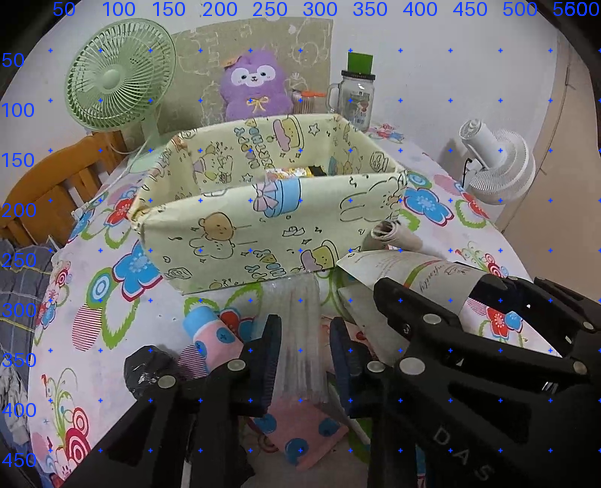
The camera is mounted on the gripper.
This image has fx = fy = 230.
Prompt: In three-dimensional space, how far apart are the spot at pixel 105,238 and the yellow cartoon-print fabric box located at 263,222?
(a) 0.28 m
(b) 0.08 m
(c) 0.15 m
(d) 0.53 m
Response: a

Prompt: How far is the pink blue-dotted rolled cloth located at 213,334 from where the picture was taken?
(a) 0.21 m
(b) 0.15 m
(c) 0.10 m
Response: b

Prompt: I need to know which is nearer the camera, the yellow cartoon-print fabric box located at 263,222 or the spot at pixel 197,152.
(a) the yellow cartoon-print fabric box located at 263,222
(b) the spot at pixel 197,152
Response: a

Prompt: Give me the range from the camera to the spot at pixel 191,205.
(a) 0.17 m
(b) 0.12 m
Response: b

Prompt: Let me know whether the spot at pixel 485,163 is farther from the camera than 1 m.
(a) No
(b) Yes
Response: a

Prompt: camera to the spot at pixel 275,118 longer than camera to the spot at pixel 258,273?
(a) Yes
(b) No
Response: a

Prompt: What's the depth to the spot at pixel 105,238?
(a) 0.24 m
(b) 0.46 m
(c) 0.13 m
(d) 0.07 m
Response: a

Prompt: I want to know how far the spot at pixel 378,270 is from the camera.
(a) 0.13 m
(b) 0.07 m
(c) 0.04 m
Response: a

